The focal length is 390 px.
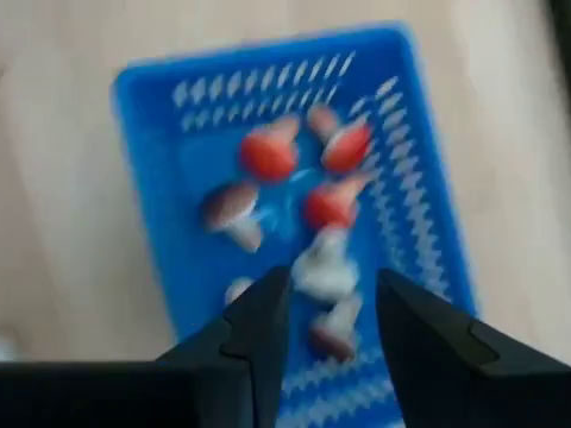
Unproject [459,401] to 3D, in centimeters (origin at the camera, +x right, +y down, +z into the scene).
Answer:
(2.8, 3.1, 6.1)

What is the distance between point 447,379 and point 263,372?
32 millimetres

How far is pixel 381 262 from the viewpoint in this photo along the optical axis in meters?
0.201

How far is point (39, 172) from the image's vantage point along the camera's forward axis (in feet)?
0.587

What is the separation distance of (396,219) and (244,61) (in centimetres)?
10.0

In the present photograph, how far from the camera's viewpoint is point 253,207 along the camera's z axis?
0.617 feet

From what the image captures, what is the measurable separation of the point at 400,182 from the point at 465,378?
4.92 inches

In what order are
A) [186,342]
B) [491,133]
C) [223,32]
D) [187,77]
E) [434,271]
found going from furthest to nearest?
1. [491,133]
2. [223,32]
3. [434,271]
4. [187,77]
5. [186,342]

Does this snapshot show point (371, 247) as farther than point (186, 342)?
Yes

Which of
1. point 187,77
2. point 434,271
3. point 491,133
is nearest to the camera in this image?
point 187,77

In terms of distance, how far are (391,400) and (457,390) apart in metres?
0.107

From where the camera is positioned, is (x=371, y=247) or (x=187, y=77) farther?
(x=371, y=247)

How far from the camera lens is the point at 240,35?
0.645ft

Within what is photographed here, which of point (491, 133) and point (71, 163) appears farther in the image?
point (491, 133)

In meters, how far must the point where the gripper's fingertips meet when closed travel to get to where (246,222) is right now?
0.070

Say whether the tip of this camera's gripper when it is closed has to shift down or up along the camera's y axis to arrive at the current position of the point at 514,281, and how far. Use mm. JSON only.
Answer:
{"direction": "down", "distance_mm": 20}

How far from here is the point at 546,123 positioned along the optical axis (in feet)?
0.743

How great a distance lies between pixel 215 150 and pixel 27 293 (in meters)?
0.106

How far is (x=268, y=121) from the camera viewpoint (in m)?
0.190

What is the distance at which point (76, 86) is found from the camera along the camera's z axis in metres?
0.183

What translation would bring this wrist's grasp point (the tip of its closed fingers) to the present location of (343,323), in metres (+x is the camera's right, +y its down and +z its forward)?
(0.013, 0.033, 0.075)

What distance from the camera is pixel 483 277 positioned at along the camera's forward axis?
0.216 meters

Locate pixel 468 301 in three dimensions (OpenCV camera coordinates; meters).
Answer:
(0.074, 0.036, 0.153)

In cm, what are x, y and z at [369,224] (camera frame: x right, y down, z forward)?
(4.4, 0.5, 20.1)

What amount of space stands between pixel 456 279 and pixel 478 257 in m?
0.072

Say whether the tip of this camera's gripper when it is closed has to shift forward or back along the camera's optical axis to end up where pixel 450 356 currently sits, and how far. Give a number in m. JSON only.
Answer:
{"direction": "back", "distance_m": 0.045}

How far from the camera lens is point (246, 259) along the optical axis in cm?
18.7
